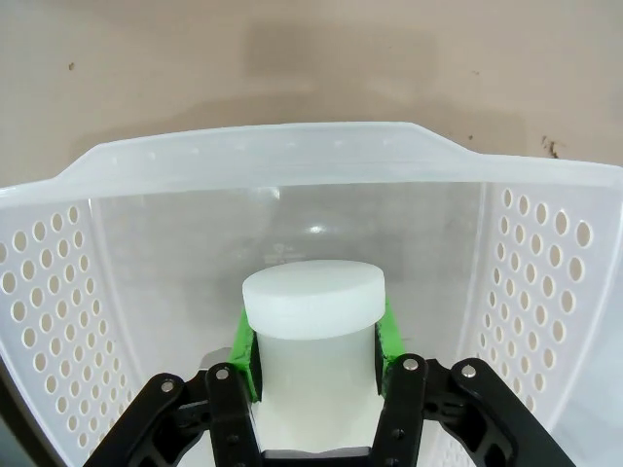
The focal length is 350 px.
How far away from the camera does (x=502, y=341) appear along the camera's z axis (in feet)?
0.46

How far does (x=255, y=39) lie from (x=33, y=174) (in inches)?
5.19

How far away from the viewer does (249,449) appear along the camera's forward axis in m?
0.07

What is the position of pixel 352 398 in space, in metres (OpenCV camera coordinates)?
(0.015, 0.057, 0.120)

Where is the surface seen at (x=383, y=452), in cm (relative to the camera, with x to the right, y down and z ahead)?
(1.6, 4.8, 7.0)

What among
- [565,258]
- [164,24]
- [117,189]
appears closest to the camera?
[117,189]

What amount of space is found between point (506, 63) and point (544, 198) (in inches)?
2.58

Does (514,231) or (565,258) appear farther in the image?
(514,231)

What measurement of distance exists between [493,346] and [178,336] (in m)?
0.16

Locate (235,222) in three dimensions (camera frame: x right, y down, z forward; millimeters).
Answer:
(-34, -9, 151)

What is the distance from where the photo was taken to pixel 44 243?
11.6cm

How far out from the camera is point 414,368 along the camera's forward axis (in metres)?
0.10

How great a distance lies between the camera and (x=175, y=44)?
12.3 cm

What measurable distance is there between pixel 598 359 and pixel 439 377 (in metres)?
0.20

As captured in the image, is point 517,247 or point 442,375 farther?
point 517,247

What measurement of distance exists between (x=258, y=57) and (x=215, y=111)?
2.8 cm

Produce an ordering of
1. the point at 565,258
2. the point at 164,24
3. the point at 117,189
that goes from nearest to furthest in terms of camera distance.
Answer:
the point at 117,189
the point at 565,258
the point at 164,24

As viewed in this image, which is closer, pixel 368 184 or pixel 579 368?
pixel 579 368

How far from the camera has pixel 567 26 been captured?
4.56 inches

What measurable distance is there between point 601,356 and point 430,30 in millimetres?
244

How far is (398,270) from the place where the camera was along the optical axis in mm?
159

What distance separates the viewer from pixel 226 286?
0.528ft

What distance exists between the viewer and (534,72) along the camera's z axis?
0.13 meters
